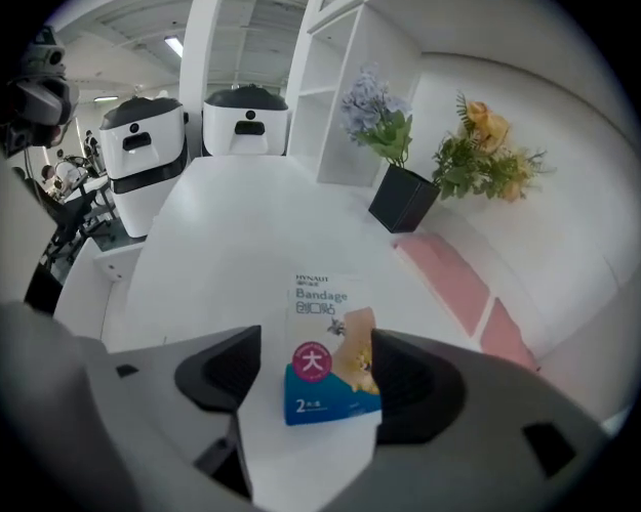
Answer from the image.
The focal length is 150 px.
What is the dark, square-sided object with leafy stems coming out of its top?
A flower pot

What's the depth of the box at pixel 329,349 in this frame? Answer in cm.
About 11.9 cm.

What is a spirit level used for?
It is used to check whether a surface is perfectly horizontal or vertical.

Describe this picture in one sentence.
A gripper with black-tipped jaws reaches over a white surface towards a bandage pack, with flowers, a white shelf and white machines with black tops beyond it.

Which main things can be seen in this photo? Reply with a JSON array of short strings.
["bandage pack", "gripper jaws", "white table", "black flower pot", "flowers", "white shelf", "white machines with black tops", "pink cushions or pads", "office chair", "ceiling lights"]

